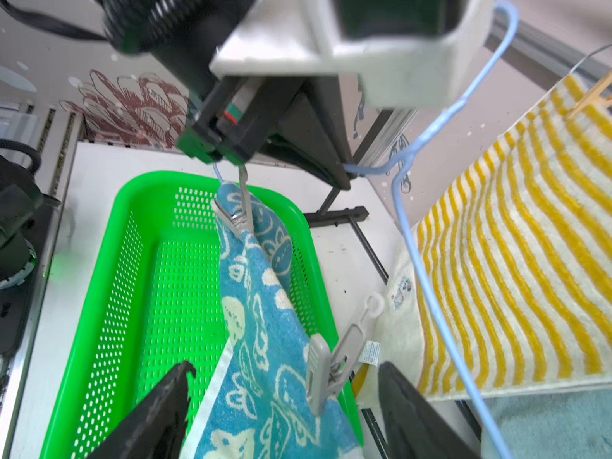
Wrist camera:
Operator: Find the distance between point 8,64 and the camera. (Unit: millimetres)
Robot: 374mm
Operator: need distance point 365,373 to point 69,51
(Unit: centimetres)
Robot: 66.6cm
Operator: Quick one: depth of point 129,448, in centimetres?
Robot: 5.8cm
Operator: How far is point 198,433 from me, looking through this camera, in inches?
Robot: 11.1in
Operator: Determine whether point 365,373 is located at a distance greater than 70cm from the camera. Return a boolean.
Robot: false
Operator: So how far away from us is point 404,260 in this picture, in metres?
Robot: 0.461m
